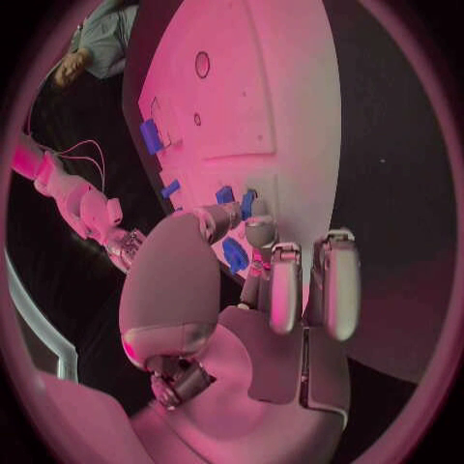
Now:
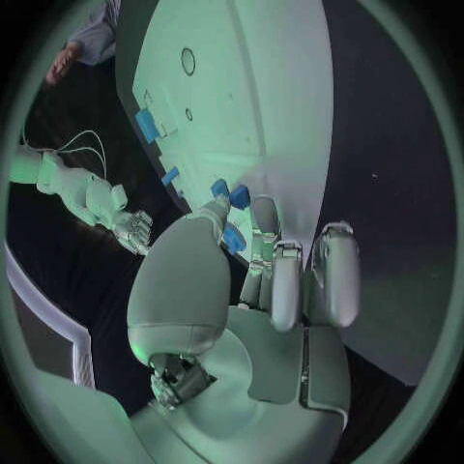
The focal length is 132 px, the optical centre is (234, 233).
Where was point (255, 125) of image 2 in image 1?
[268, 123]
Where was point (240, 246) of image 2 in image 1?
[241, 262]
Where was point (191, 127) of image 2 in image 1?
[199, 132]
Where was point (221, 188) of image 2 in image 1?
[226, 194]
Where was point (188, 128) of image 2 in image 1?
[195, 133]
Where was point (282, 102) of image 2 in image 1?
[294, 101]
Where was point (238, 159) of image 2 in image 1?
[247, 162]
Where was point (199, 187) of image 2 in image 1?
[200, 200]
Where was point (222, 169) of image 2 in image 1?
[229, 175]
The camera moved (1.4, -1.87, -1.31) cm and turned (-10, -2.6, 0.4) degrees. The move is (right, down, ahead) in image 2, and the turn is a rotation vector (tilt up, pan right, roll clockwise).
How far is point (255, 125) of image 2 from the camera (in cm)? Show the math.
Same point in image 1: (268, 123)
Lens distortion: too large to triangulate
Depth by eye ~ 8.7 cm
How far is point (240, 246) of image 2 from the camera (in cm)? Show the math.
Same point in image 1: (241, 262)
Lens distortion: too large to triangulate
Depth by eye ~ 25.1 cm
